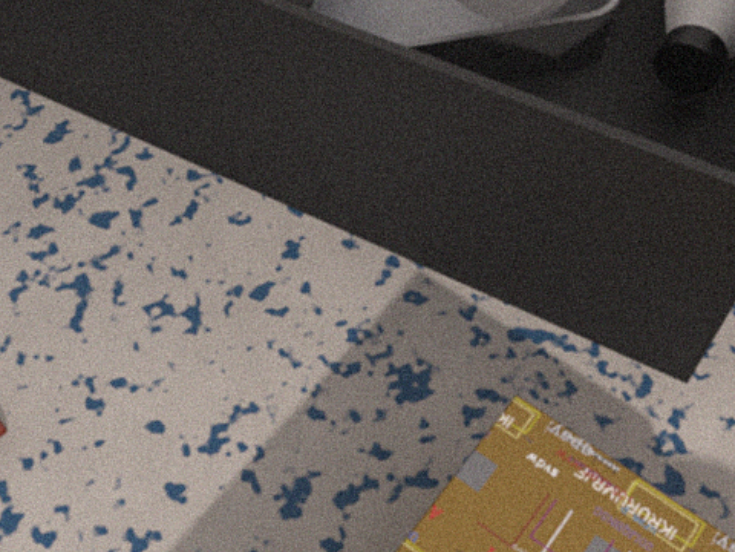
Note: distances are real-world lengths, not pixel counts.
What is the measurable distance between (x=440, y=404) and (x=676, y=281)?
103 millimetres

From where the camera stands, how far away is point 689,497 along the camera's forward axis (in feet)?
1.204

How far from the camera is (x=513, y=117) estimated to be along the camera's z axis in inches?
12.58

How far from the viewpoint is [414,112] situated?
1.127ft

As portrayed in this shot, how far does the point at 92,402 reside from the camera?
39.2cm

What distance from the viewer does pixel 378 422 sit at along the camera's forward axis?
385mm

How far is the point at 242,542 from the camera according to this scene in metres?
0.362

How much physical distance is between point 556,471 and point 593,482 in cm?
1.1

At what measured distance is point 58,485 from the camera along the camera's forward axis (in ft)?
1.228

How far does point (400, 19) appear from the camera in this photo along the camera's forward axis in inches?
19.38

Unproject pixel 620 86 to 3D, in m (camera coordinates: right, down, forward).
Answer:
(0.121, -0.090, 0.470)

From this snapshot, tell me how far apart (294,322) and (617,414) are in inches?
5.31

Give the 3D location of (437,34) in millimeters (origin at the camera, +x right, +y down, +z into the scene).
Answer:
(34, -119, 486)

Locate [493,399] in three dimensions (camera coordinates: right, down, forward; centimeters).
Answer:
(5.0, 4.9, 39.0)

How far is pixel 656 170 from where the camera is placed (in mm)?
306
